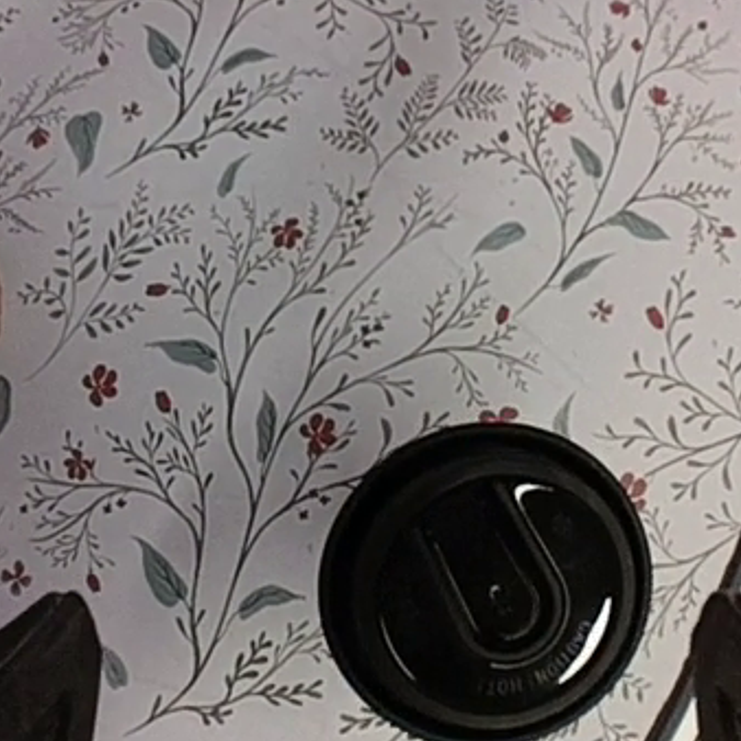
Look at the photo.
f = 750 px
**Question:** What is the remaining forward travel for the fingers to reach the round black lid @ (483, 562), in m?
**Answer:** 0.062 m ahead.

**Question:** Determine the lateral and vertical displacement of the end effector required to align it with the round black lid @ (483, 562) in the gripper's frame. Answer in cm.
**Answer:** Shift 2.2 cm right and 5.2 cm down.

